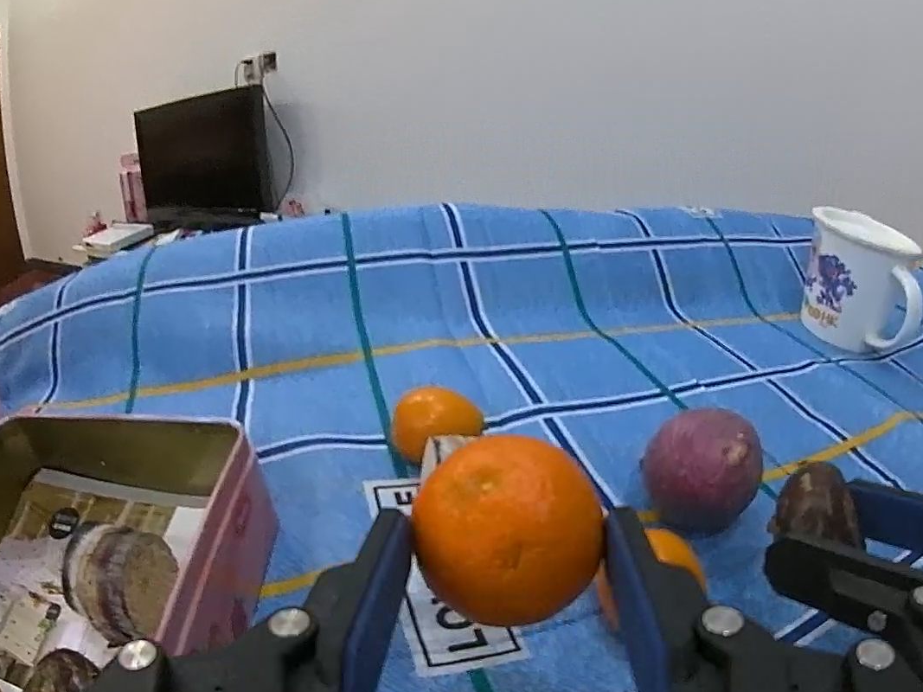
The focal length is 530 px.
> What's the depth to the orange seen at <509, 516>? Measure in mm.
108 mm
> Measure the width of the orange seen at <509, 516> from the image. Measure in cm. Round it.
4 cm
